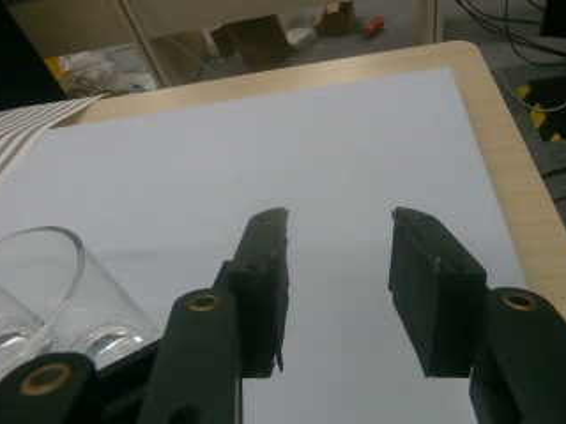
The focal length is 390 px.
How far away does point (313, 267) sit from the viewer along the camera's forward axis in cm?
23.2

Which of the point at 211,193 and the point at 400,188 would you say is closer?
the point at 400,188

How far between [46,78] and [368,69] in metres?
1.44

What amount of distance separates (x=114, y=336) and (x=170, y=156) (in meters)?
0.21

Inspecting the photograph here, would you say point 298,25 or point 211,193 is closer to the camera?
point 211,193

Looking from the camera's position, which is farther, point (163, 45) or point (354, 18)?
point (354, 18)

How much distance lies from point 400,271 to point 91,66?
2.72 m

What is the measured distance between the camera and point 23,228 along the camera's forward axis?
33.5 centimetres

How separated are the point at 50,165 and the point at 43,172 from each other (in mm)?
10

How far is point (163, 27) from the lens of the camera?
1.65 meters

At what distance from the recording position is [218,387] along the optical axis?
0.167 ft

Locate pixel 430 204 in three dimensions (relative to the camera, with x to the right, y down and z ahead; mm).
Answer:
(95, -5, 242)

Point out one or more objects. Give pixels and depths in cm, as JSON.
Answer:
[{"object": "pale mat", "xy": [285, 168], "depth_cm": 30.1}]

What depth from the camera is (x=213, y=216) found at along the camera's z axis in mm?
285

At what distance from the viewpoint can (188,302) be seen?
69 millimetres

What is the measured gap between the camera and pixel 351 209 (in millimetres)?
256

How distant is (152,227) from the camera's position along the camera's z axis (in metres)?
0.29

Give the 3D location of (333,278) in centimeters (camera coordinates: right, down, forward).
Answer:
(3.0, 3.9, 22.3)
